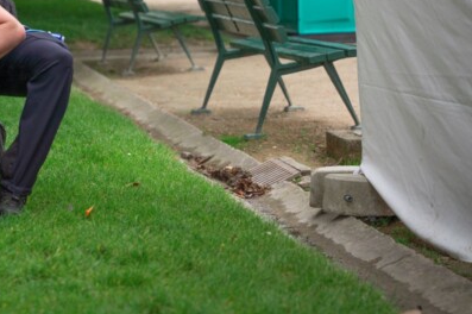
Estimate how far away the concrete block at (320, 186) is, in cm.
643.4
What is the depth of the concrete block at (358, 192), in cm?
632.4
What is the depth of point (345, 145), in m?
7.98
